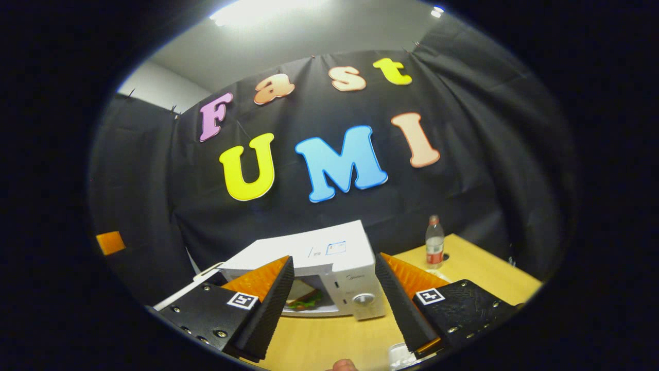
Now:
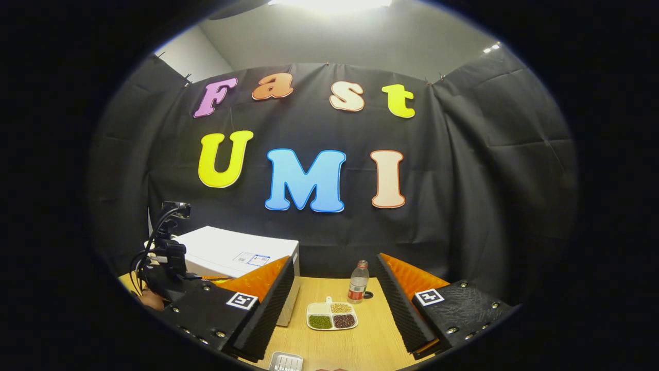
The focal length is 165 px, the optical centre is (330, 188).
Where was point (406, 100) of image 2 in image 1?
[399, 69]
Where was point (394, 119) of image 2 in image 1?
[397, 88]
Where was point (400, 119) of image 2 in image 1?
[402, 86]
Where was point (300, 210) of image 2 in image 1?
[347, 192]
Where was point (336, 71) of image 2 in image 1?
[325, 60]
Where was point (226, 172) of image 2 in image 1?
[259, 180]
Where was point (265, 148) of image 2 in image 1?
[290, 144]
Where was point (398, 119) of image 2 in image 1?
[400, 86]
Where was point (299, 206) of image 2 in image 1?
[345, 189]
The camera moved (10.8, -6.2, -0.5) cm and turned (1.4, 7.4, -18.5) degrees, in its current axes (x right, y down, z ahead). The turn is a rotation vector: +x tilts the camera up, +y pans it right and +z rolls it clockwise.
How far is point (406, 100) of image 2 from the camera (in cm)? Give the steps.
Match in image 1: (399, 69)
Lens distortion: too large to triangulate
Depth by eye: about 74.6 cm
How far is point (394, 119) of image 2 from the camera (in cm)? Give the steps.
Match in image 1: (397, 88)
Lens distortion: too large to triangulate
Depth by eye: about 72.9 cm
